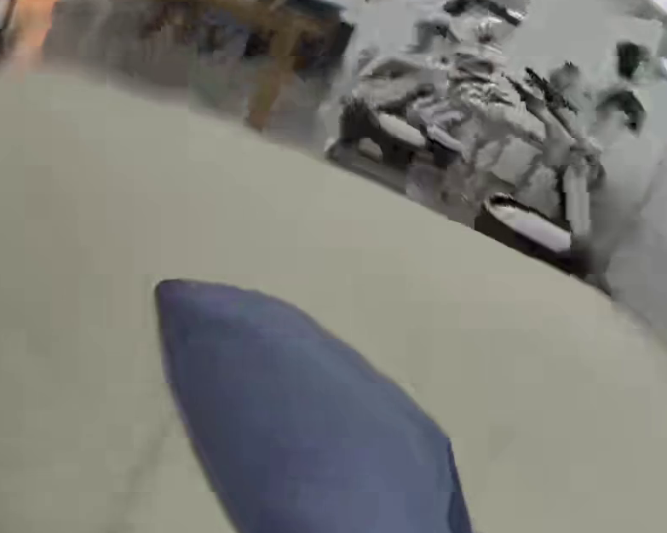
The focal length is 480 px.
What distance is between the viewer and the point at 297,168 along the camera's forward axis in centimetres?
92.1

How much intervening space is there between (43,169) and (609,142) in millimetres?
2534

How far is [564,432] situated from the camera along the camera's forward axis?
1.394 feet

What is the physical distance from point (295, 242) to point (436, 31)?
3376mm

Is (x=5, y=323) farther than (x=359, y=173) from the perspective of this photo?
No

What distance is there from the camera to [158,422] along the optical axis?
26.6 centimetres

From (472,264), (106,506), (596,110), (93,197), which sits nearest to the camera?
(106,506)

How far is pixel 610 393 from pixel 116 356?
580 mm

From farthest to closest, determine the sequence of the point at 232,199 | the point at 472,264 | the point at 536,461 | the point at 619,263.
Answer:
the point at 619,263
the point at 472,264
the point at 232,199
the point at 536,461

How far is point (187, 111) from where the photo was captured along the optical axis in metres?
1.017

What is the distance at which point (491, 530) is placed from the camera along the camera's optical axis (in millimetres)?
276

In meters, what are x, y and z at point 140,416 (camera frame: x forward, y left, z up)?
(0.265, 0.116, -0.086)

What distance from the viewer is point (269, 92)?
1698 millimetres

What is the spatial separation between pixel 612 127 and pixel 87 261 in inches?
100.05

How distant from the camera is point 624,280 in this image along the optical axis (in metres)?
3.010

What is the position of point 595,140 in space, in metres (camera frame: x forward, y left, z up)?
(2.210, -1.320, 0.690)

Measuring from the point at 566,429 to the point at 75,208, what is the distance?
1.812ft

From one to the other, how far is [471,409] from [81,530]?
0.329 m

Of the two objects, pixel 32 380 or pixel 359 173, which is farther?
pixel 359 173

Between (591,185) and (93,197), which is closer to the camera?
(93,197)

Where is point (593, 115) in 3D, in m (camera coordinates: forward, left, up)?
(2.291, -1.365, 0.855)

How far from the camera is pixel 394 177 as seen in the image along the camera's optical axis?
3655 mm

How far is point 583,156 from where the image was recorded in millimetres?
2364
